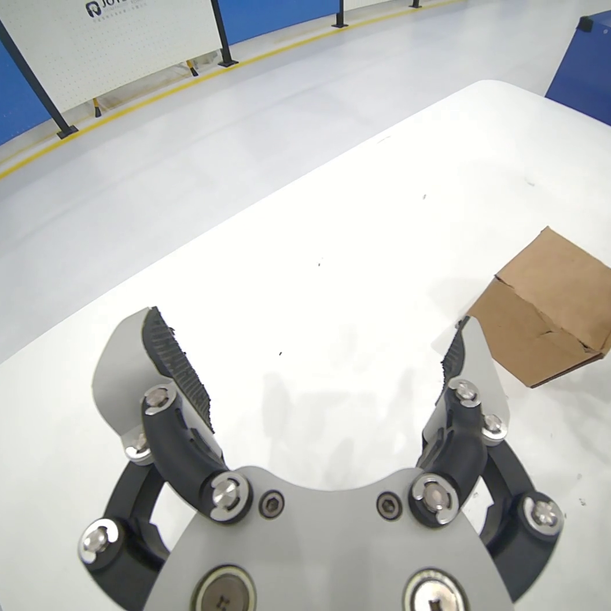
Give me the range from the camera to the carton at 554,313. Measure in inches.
7.3 in
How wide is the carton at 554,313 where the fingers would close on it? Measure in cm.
8.4 cm
